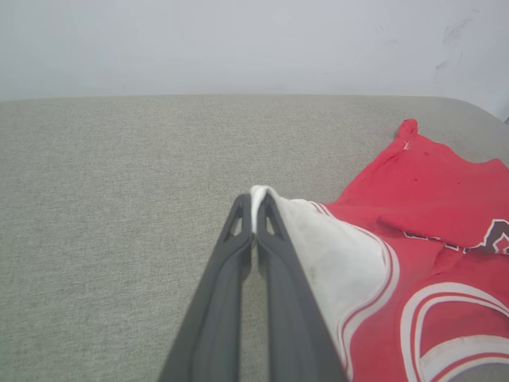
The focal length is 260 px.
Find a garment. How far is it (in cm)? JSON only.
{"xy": [442, 255], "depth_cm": 24.6}
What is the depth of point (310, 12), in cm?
53.9
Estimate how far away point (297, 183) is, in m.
0.30
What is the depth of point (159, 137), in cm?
32.7
